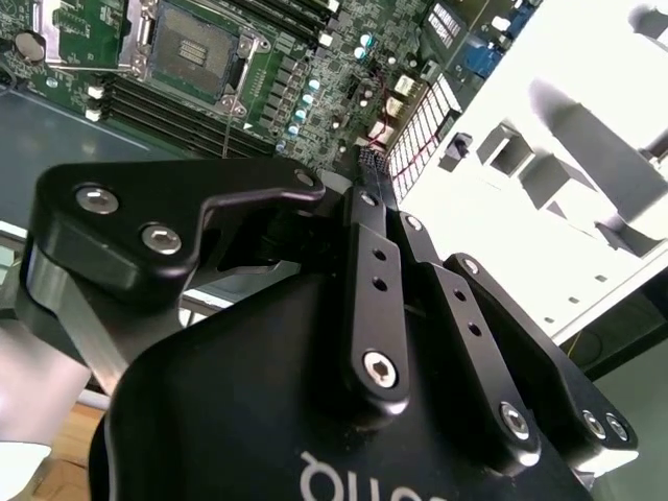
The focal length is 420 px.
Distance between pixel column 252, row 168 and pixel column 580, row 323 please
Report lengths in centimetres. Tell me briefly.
Measured in 3D, the distance from pixel column 252, row 168 to pixel column 580, row 323 is 52.5 centimetres.

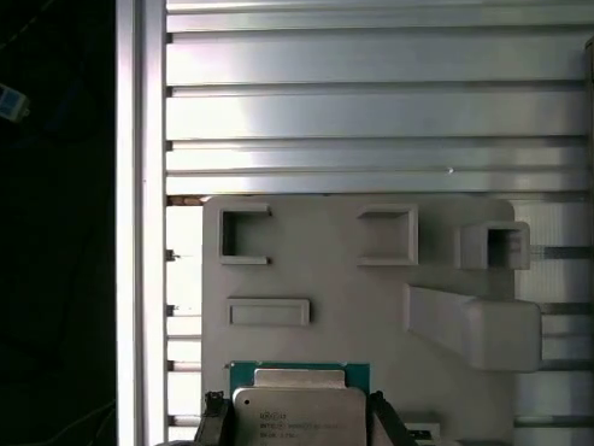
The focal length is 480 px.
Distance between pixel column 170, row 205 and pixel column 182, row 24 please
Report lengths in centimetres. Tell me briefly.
Measured in 3D, the distance from pixel column 170, row 205 to pixel column 182, row 24 is 13.3 centimetres.

